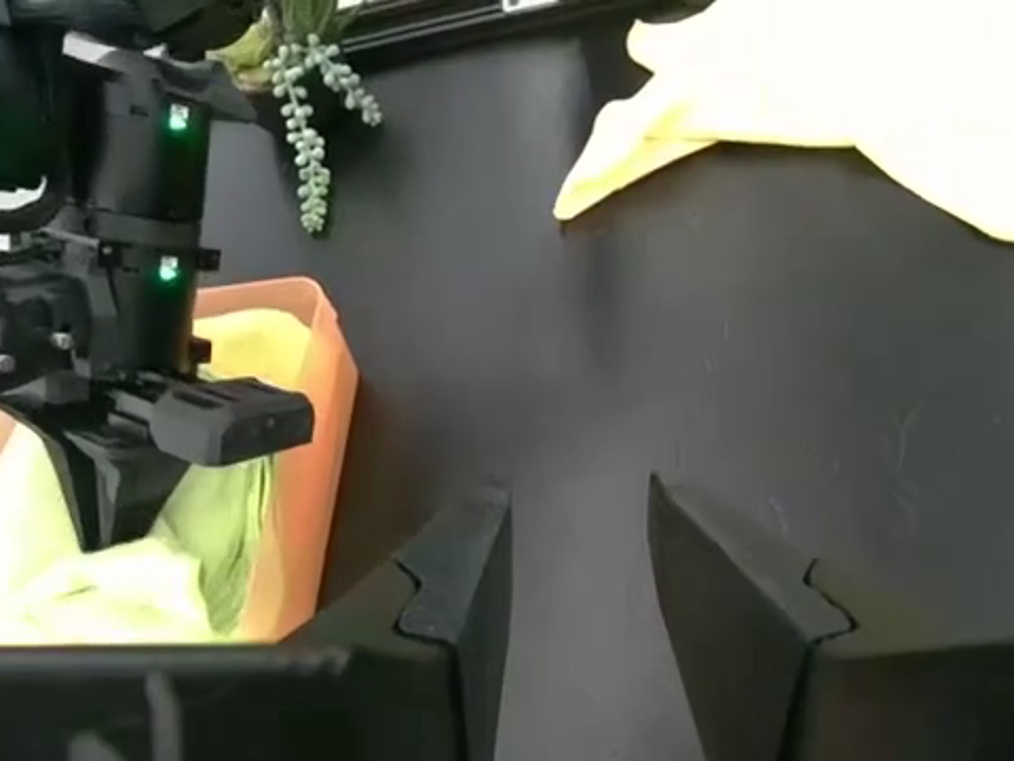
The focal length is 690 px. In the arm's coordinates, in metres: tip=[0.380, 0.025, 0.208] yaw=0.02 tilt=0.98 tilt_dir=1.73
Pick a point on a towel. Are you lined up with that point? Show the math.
Towel: at (991, 96)
Where the gripper would land if lowered straight down: (652, 727)
Offset right in the picture ≈ 0.225 m
Offset up in the picture ≈ 0.307 m
Picture right, in the arm's axes = (cos(yaw), sin(yaw)) = (cos(0.02), sin(0.02)) = (1.000, 0.020)
Picture up, in the arm's axes = (-sin(yaw), cos(yaw)) = (-0.020, 1.000)
Move = offset right × picture right + offset up × picture up = 0.225 × (1.000, 0.020) + 0.307 × (-0.020, 1.000) = (0.219, 0.311) m
Goal = tip + move = (0.380, 0.025) + (0.219, 0.311) = (0.599, 0.336) m
Distance to move = √(0.219² + 0.311²) = 0.380 m
Lined up (within 0.02 m)? 0.380 ≥ 0.02, so no
